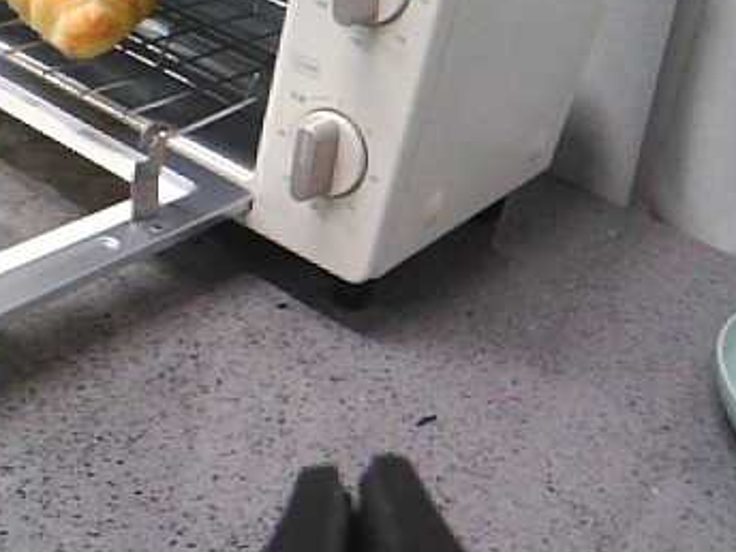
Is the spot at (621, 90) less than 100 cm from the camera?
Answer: Yes
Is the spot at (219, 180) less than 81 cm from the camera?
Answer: Yes
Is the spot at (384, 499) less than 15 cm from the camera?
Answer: Yes
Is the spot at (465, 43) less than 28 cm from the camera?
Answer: No
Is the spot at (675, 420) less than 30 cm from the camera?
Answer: No
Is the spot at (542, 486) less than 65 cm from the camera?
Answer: Yes
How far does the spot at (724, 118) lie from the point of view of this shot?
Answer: Approximately 64.0 cm
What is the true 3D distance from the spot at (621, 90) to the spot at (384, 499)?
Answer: Approximately 58.4 cm
